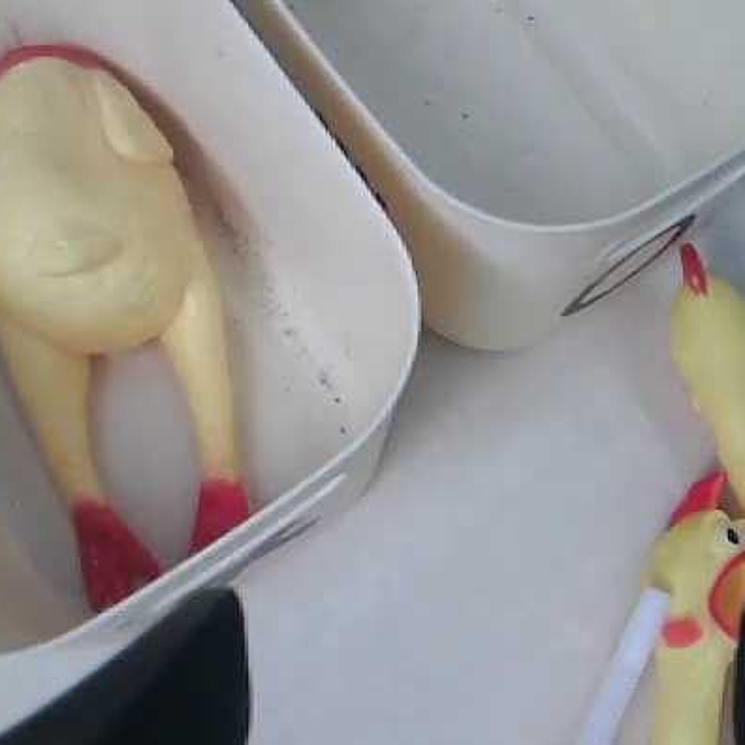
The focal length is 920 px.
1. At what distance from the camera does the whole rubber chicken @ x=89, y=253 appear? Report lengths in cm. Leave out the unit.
32.8
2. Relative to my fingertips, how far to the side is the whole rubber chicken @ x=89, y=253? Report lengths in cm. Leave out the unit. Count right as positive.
-14.2
